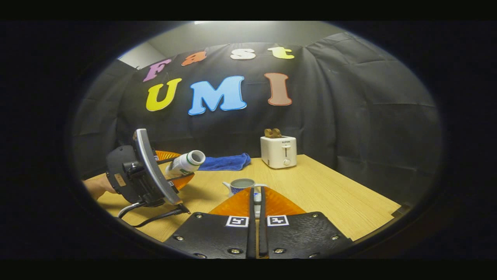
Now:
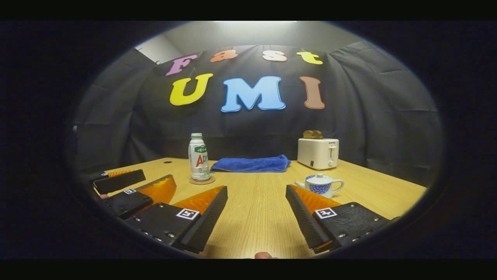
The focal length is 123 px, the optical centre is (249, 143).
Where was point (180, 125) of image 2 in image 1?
[156, 128]
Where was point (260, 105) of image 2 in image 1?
[222, 106]
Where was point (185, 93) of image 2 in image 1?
[158, 99]
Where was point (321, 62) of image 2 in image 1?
[293, 56]
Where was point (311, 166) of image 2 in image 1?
[268, 165]
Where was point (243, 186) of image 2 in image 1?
[196, 184]
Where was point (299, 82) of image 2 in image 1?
[263, 79]
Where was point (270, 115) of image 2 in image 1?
[233, 115]
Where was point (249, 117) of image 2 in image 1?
[214, 118]
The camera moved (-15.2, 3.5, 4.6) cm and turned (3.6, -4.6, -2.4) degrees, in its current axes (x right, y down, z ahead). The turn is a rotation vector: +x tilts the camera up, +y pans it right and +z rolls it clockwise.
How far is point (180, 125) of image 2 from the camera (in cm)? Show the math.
In image 1: (156, 128)
Lens distortion: too large to triangulate
Depth by eye ~ 70.2 cm
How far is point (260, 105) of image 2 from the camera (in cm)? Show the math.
In image 1: (222, 106)
Lens distortion: too large to triangulate
Depth by eye ~ 66.5 cm
